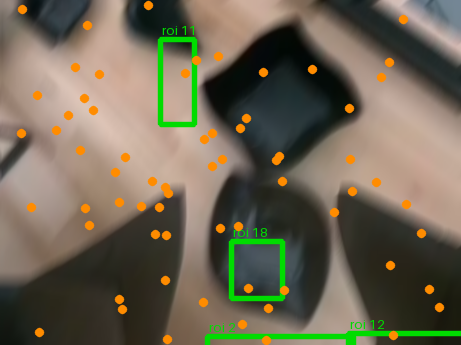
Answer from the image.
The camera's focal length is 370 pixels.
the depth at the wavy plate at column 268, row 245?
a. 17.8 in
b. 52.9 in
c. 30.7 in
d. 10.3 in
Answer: d
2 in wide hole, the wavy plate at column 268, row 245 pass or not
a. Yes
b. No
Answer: b
